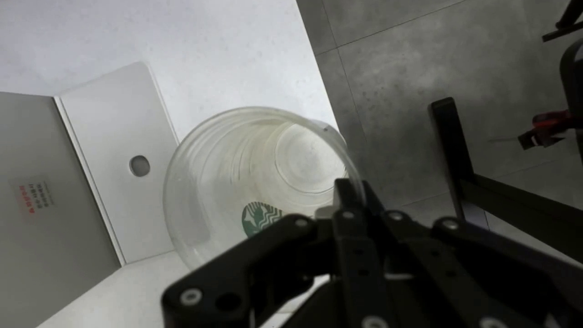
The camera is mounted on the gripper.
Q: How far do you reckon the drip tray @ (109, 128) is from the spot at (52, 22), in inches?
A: 4.9 in
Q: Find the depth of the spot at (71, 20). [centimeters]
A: 32.6 cm
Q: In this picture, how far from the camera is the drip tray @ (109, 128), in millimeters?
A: 313 mm
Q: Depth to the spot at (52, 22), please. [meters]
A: 0.328 m
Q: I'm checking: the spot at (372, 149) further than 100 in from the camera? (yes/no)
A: no
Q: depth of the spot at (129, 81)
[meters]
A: 0.307 m
